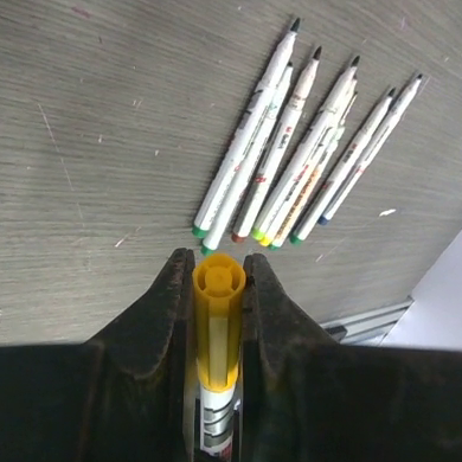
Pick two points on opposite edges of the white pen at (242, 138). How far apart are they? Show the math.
Real size ~ 13.4 cm
Edge pixels: (198, 236), (298, 19)
Size in the image = sqrt((298 - 198)**2 + (236 - 19)**2) = 239 px
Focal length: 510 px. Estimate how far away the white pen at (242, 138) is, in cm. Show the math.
Depth = focal length * real size / size in the image = 510 * 13.4 / 239 = 28.6 cm
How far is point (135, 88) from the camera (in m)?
0.222
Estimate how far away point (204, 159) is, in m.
0.279
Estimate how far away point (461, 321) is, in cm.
72.7
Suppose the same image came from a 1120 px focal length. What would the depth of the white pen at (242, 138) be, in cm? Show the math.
Depth = focal length * real size / size in the image = 1120 * 13.4 / 239 = 62.8 cm
